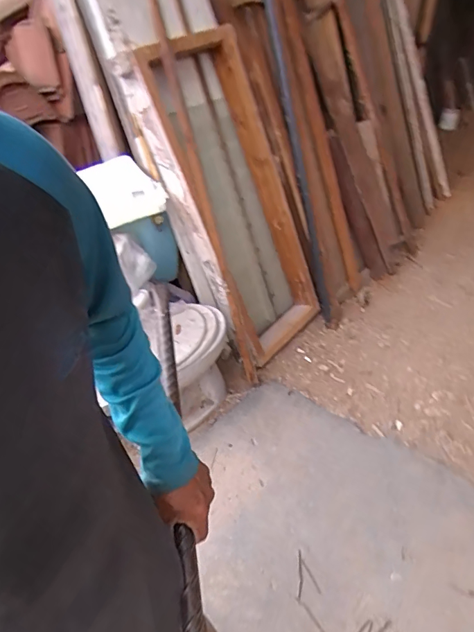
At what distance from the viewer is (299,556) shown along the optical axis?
1.266 meters

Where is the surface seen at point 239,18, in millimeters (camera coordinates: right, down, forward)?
(10, -1266, 1854)

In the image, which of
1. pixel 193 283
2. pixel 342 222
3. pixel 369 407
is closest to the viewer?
pixel 369 407

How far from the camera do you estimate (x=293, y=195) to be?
1980 millimetres

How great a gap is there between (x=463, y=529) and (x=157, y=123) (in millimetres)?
1594

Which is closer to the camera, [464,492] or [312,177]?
[464,492]

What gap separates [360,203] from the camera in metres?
2.361

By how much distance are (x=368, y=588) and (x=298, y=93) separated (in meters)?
1.973

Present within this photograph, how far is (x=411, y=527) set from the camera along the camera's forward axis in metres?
1.278

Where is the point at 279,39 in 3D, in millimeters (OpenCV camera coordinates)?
(175, -1133, 1788)

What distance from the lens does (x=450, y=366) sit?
1801 millimetres

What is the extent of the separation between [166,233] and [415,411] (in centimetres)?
122.4

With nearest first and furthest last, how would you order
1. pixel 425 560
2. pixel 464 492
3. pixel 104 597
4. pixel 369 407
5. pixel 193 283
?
pixel 104 597
pixel 425 560
pixel 464 492
pixel 369 407
pixel 193 283

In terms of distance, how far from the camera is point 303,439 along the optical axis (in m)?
1.554

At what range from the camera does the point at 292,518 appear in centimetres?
134.6

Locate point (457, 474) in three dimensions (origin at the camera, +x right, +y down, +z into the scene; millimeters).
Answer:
(712, 512, 1410)

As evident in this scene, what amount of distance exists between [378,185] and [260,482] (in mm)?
1663

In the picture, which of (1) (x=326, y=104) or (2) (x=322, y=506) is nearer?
(2) (x=322, y=506)

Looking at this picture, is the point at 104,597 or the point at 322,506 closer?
the point at 104,597

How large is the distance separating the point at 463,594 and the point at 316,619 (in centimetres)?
38.9

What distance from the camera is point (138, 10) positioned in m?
1.492

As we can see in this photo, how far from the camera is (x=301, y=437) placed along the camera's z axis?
156.2 centimetres

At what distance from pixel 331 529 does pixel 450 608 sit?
34.3 centimetres
